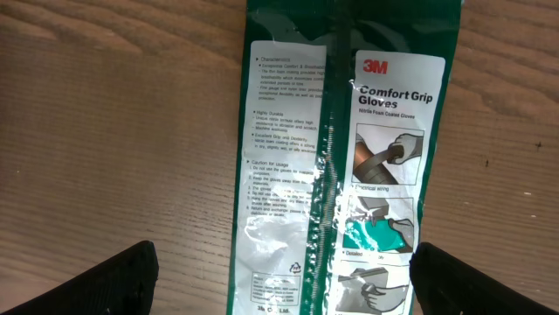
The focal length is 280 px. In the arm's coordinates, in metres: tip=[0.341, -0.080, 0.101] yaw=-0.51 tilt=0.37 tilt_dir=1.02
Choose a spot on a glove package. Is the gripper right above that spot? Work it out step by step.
Glove package: at (348, 59)
Where the gripper would land: (278, 195)
Gap right in the image ≈ 0.044 m
Gap up in the image ≈ 0.090 m
Image right, in the arm's axes = (cos(yaw), sin(yaw)) = (cos(-0.51), sin(-0.51)) = (0.873, -0.488)
Image up, in the arm's axes = (-sin(yaw), cos(yaw)) = (0.488, 0.873)
Move = gap right · image right + gap up · image up = 0.044 · (0.873, -0.488) + 0.090 · (0.488, 0.873) = (0.082, 0.057) m
Target = tip + move = (0.341, -0.080) + (0.082, 0.057) = (0.423, -0.023) m
Length of the move = √(0.082² + 0.057²) = 0.100 m
Lined up (within 0.02 m)? 0.100 ≥ 0.02, so no
